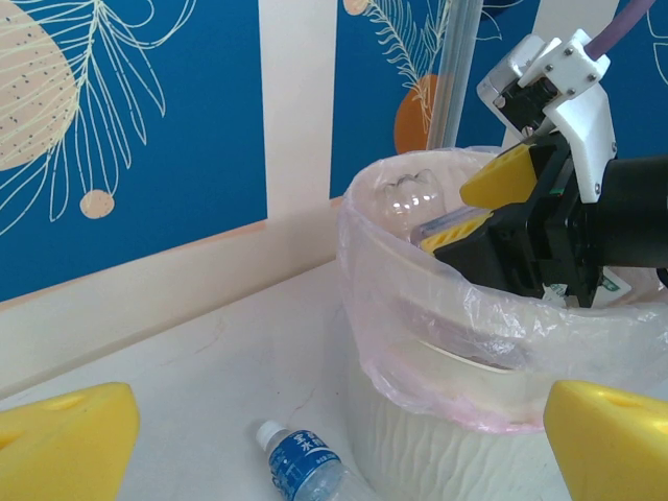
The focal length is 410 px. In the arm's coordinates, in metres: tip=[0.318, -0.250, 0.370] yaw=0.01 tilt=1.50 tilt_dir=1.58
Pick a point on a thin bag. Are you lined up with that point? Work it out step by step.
Thin bag: pixel (418, 346)
Where the gripper would land, going straight down: below the image
Gap right in the image ≈ 0.052 m
Gap up in the image ≈ 0.123 m
Image right, in the arm's axes = (cos(yaw), sin(yaw)) = (cos(0.01), sin(0.01)) = (1.000, 0.010)
Image up, in the arm's axes = (-sin(yaw), cos(yaw)) = (-0.010, 1.000)
Move = gap right × image right + gap up × image up = 0.052 × (1.000, 0.010) + 0.123 × (-0.010, 1.000) = (0.051, 0.124) m
Goal = tip + move = (0.318, -0.250) + (0.051, 0.124) = (0.369, -0.126) m
Length of the move = √(0.051² + 0.124²) = 0.134 m
Lined up (within 0.02 m)? 0.134 ≥ 0.02, so no
